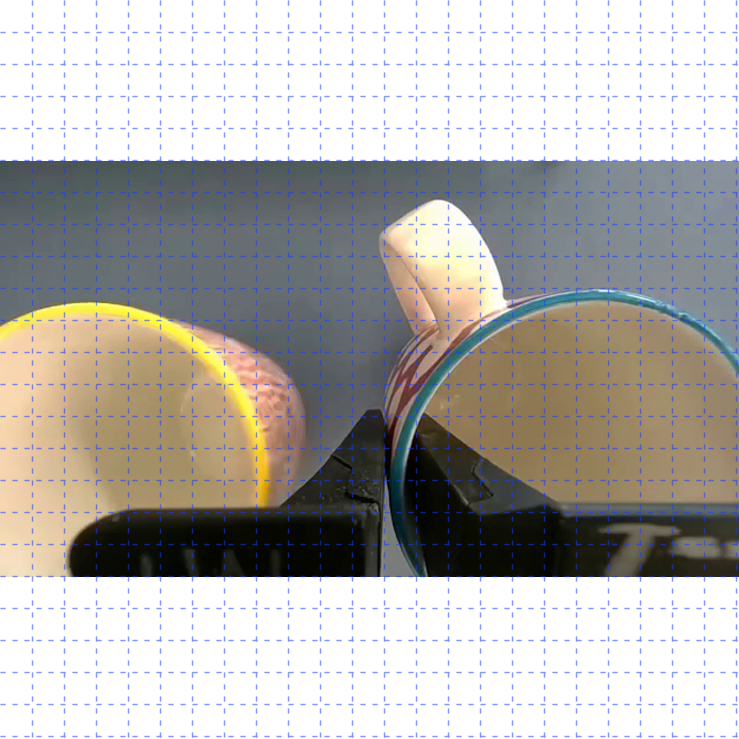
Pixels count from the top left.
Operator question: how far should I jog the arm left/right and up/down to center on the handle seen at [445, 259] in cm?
Right by 0.7 centimetres, up by 4.9 centimetres
